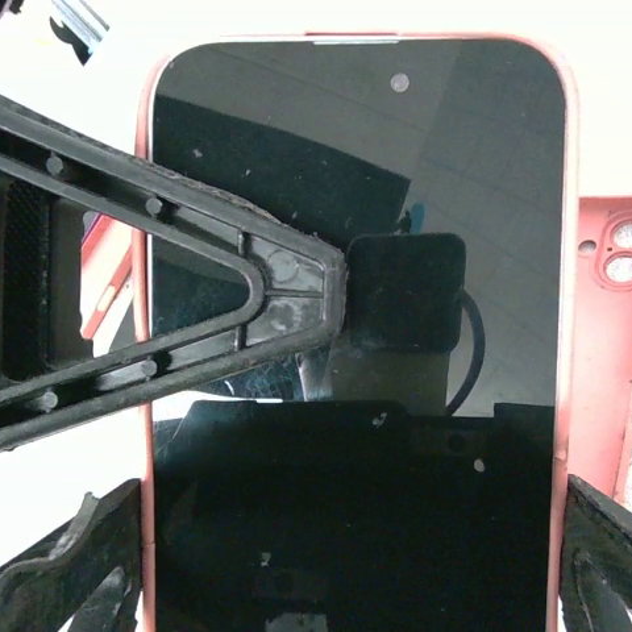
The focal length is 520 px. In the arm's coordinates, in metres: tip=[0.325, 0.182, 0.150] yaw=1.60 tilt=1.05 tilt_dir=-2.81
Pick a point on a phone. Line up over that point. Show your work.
Phone: pixel (361, 171)
Where the gripper would land: (351, 505)
Gap right in the image ~ 0.018 m
Gap up in the image ~ 0.047 m
Image right, in the arm's axes = (cos(yaw), sin(yaw)) = (cos(1.60), sin(1.60)) = (-0.029, 1.000)
Image up, in the arm's axes = (-sin(yaw), cos(yaw)) = (-1.000, -0.029)
Move = gap right * image right + gap up * image up = 0.018 * (-0.029, 1.000) + 0.047 * (-1.000, -0.029) = (-0.048, 0.017) m
Target = tip + move = (0.325, 0.182) + (-0.048, 0.017) = (0.277, 0.199) m
Length of the move = sqrt((-0.048)**2 + 0.017**2) = 0.051 m
Lined up to begin with (within 0.02 m)? 0.051 >= 0.02, so no
